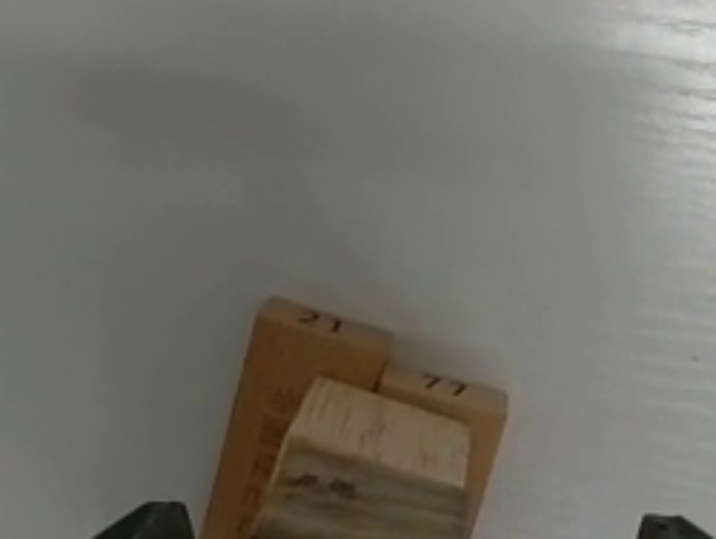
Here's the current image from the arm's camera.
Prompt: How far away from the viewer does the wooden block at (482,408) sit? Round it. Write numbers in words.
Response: Twenty-one centimetres.

